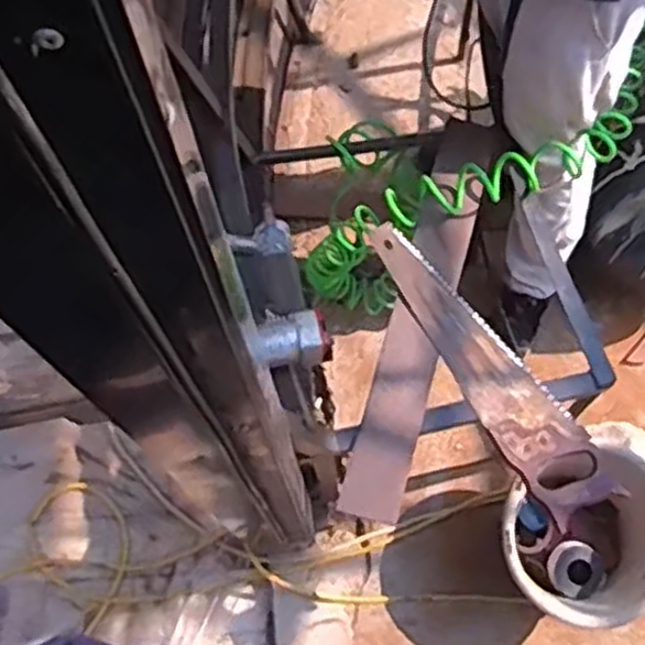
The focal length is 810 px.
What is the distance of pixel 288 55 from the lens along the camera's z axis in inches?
68.69

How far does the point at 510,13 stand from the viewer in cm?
102.5

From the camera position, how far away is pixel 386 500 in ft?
3.291

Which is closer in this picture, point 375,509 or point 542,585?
point 375,509

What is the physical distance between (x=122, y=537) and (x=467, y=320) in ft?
2.466

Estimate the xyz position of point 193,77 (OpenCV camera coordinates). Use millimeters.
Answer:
(-160, -317, 1068)

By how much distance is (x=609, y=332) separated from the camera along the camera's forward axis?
153.1 cm

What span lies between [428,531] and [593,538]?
11.05 inches

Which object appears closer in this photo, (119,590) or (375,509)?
(375,509)

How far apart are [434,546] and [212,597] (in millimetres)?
376

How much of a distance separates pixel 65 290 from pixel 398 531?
77.6cm

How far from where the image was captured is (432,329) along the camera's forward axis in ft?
3.473

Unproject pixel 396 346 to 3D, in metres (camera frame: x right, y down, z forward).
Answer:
(0.102, 0.031, 1.053)

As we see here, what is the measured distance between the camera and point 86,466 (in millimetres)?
1486

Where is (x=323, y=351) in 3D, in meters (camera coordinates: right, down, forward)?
(0.006, 0.032, 0.919)

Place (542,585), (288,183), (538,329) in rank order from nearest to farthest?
(542,585)
(538,329)
(288,183)

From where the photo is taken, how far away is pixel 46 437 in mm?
1488

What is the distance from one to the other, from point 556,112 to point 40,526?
3.564 ft

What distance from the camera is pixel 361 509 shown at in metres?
1.001

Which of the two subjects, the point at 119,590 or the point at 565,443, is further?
the point at 119,590

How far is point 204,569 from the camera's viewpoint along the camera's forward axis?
141.1 cm

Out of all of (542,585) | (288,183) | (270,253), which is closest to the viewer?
(270,253)

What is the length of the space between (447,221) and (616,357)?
1.903 ft
